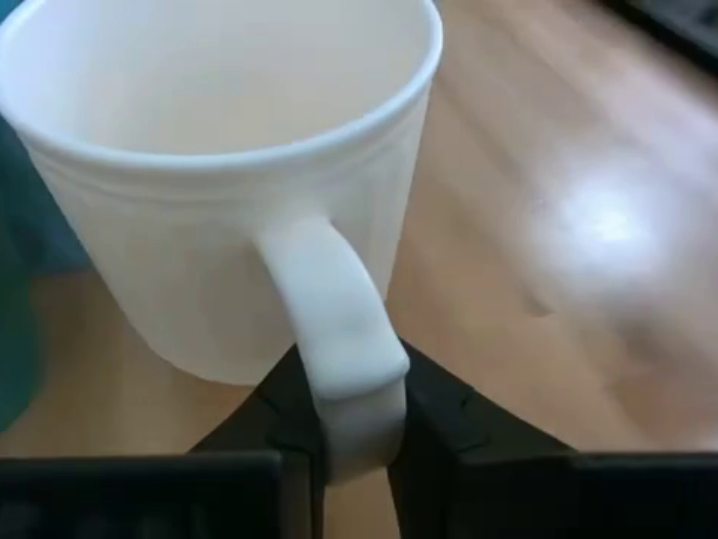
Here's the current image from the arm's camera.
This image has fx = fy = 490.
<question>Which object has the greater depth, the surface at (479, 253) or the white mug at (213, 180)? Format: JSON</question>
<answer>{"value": "surface at (479, 253)"}</answer>
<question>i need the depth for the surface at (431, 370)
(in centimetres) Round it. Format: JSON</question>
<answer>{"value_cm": 9}</answer>
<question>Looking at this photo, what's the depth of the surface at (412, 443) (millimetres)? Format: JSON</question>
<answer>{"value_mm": 77}</answer>
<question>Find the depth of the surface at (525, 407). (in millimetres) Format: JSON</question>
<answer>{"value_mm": 194}</answer>
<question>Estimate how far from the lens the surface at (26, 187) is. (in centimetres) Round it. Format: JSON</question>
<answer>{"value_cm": 14}</answer>
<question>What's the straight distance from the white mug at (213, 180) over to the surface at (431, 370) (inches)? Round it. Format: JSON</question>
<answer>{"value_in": 2}</answer>
